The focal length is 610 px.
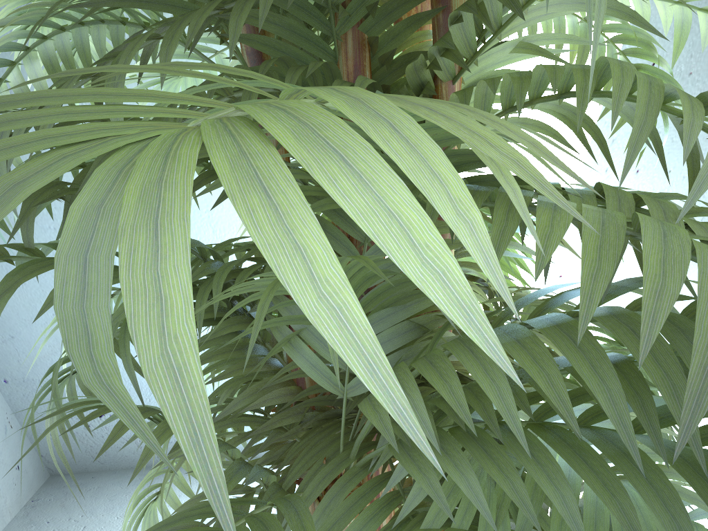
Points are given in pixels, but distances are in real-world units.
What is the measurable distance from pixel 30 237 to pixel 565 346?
16.6 inches

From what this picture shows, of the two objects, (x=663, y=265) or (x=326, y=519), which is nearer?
(x=663, y=265)

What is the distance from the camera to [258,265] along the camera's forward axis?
0.47 m

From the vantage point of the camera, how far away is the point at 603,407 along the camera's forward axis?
0.25m

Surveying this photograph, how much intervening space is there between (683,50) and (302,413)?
4.63 ft

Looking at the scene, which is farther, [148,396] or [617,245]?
[148,396]

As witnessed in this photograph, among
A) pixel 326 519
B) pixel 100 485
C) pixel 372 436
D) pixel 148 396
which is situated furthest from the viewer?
pixel 100 485

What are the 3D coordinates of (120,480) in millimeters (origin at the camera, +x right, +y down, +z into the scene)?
(-880, 812, 2312)

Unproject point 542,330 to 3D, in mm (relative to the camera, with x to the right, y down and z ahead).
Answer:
(90, 31, 292)

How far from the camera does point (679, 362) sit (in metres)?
0.27

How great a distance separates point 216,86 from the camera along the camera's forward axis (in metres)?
0.25

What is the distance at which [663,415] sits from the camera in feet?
1.03

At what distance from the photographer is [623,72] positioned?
342mm

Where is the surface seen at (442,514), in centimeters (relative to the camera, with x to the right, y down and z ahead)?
(5, 15, 37)

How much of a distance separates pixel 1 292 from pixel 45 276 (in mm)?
1446

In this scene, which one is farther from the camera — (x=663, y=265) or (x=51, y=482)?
(x=51, y=482)

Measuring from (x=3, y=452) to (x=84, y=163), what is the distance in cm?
188

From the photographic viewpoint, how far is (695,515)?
0.40 meters

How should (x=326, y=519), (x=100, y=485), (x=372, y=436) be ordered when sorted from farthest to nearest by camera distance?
(x=100, y=485) → (x=372, y=436) → (x=326, y=519)

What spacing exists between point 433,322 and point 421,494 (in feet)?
0.39

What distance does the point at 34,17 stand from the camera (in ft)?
1.77

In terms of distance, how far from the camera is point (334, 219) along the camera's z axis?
468 mm

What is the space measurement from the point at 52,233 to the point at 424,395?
1.46 meters
